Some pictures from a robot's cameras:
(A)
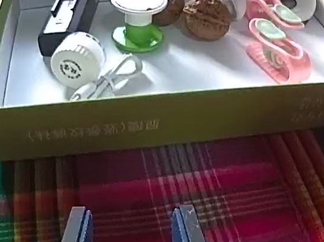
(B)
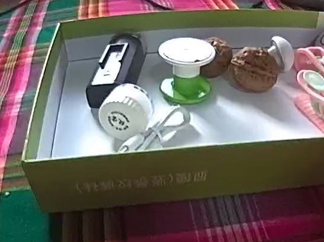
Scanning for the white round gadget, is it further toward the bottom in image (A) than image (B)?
No.
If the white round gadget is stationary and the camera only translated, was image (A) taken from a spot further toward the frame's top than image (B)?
No.
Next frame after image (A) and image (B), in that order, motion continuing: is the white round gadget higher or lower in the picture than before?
Lower.
